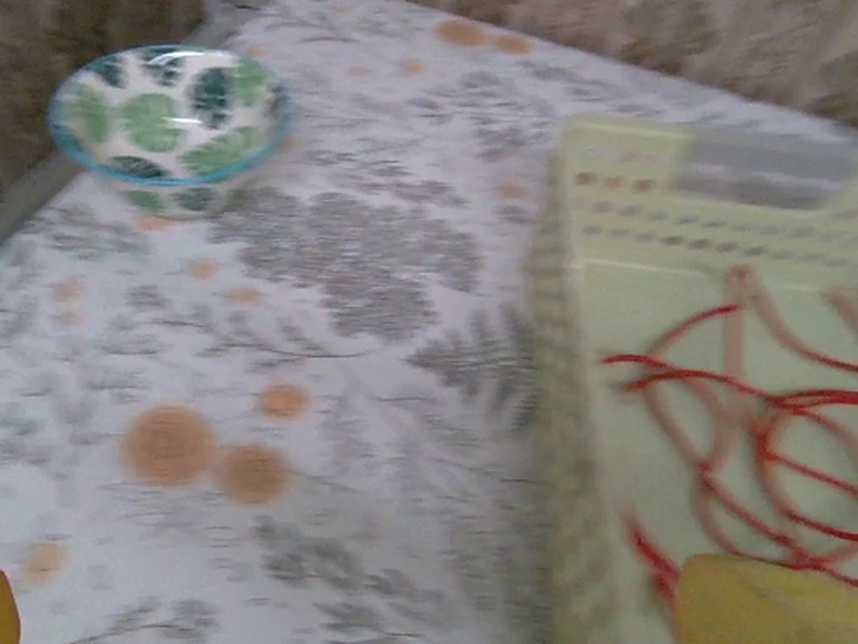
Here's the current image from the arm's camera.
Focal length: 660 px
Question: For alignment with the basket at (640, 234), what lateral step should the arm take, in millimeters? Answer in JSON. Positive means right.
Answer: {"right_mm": 161}

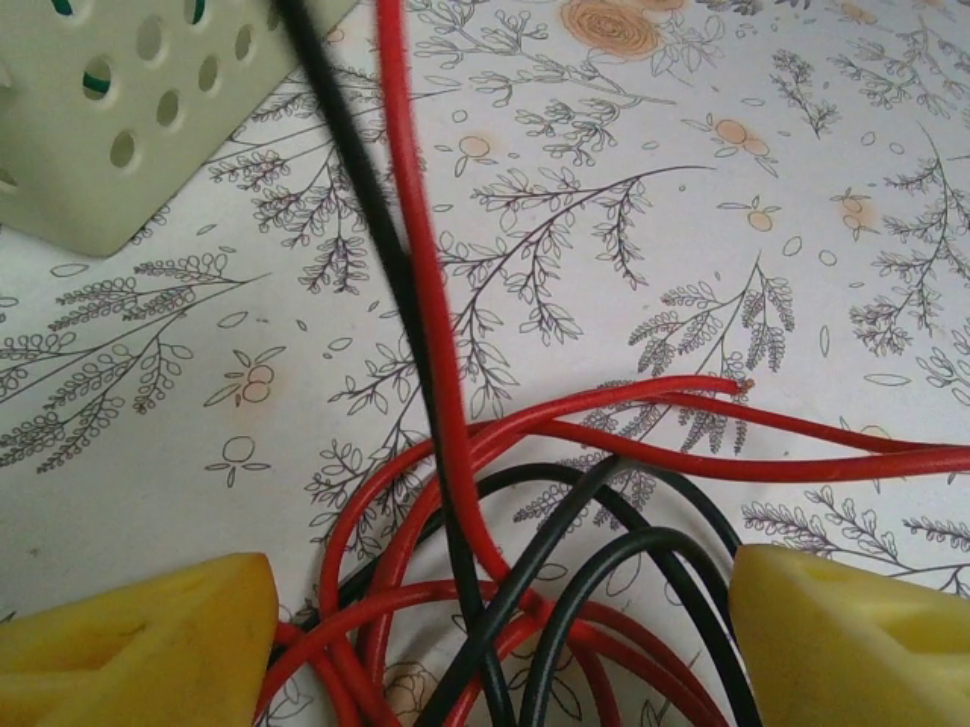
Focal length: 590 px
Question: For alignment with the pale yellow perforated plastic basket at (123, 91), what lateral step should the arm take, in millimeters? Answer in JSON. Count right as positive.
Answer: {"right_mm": -71}

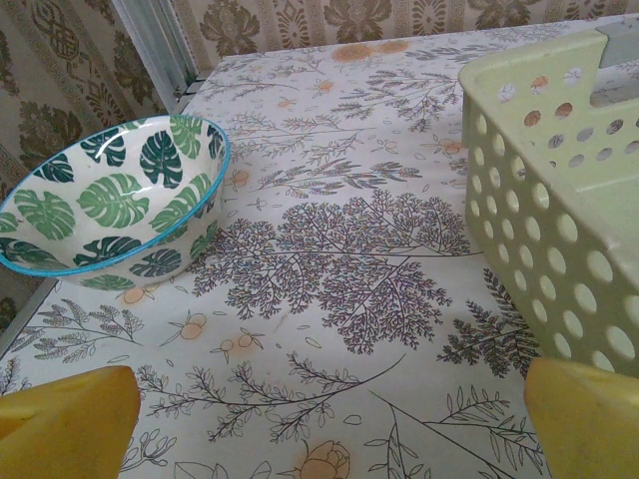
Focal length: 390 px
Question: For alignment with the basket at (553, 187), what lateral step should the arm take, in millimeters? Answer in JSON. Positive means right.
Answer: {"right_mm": 69}

